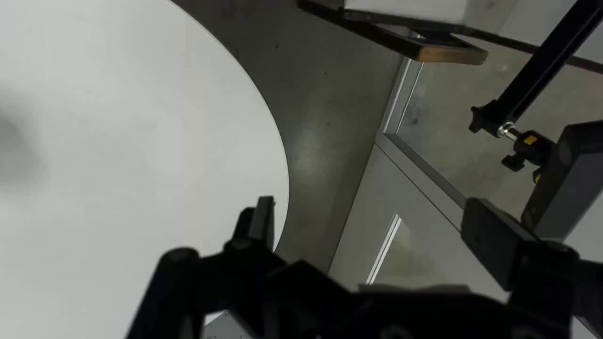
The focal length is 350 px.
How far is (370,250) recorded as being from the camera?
58.31 inches

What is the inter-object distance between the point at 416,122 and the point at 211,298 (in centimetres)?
146.4

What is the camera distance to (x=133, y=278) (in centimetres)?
70.4

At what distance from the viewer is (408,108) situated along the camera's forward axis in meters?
1.418

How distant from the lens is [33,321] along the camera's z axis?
70.0 cm

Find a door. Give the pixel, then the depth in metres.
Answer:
[368, 202], 1.501 metres

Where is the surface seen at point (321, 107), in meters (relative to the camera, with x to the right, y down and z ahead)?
(0.070, -0.245, 1.336)

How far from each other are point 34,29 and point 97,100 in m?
0.111

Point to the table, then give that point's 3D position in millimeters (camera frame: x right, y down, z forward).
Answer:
(142, 117), at (-250, -83, 538)

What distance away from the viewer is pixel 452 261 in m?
1.074

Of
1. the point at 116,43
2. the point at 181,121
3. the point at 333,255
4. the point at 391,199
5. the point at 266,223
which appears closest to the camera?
the point at 266,223

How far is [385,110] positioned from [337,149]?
0.253 metres

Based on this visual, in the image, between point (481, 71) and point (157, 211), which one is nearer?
point (157, 211)

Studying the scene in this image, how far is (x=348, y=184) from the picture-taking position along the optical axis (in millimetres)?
1566

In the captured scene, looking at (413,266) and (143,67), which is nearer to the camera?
(143,67)

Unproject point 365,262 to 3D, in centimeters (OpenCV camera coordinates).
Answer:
(27.4, 40.4, 151.7)

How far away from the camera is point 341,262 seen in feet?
5.598

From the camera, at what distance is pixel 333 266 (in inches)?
70.02

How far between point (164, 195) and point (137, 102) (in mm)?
175
